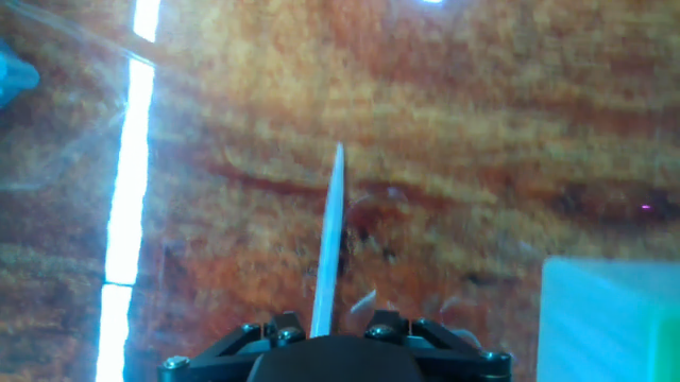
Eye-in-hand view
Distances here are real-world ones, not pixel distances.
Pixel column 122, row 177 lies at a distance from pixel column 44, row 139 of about 2.2 inches.
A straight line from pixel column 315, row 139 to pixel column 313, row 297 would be 3.8 inches long.
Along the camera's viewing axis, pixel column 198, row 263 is 11.6 inches out.
